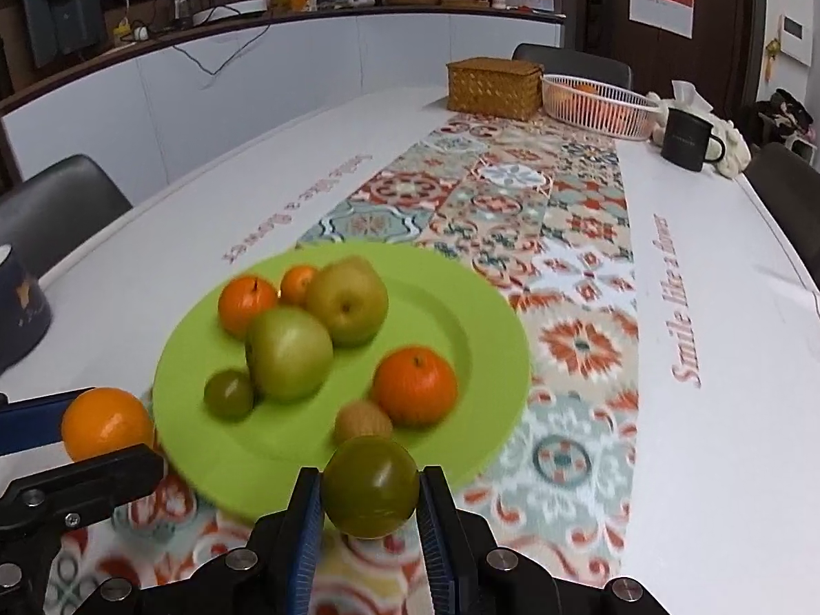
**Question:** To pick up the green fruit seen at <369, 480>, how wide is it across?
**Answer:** 2.6 centimetres.

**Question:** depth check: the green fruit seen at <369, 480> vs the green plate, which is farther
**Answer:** The green plate.

